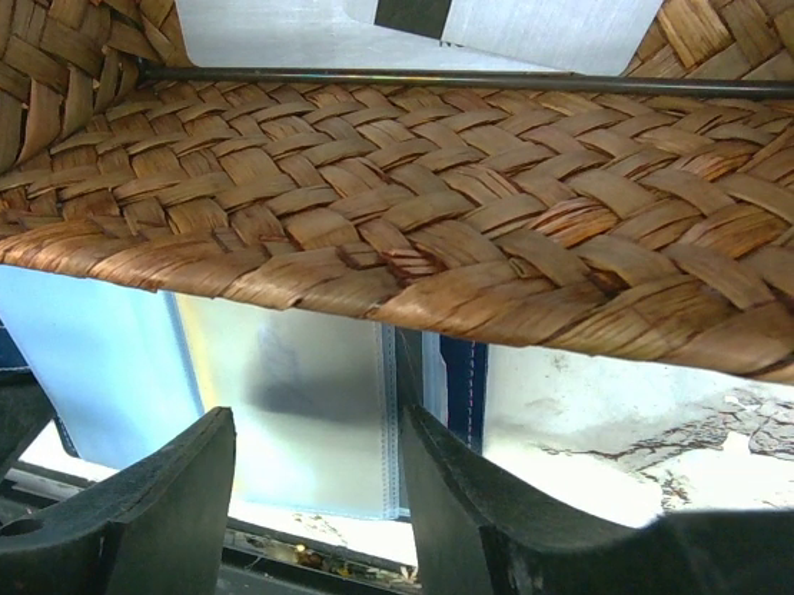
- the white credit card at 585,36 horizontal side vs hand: Right.
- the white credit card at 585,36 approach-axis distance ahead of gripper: 2.6 centimetres.
